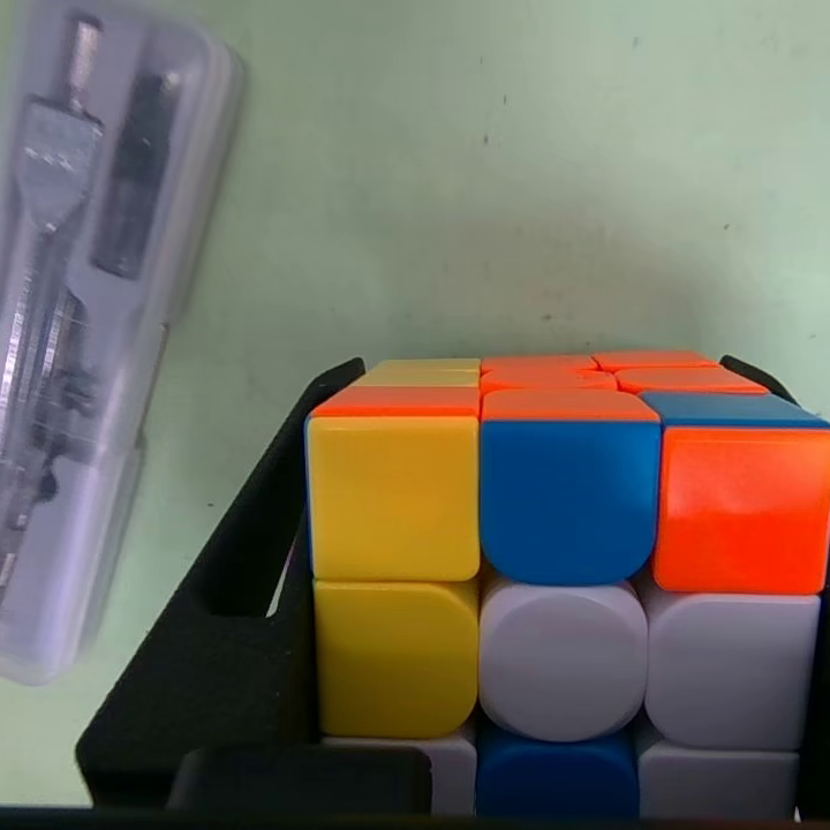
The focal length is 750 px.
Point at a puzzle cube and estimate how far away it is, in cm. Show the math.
Position in the image: (571, 439)
Edges: (481, 487), (657, 487)
Span in pixels = 657 - 481 = 176 px
Physical span: about 1.9 cm
Distance = focal length * physical span / span in pixels = 750 * 1.9 / 176 = 8.1 cm
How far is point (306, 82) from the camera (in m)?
0.14
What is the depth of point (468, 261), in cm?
14.1
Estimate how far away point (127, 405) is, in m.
0.14
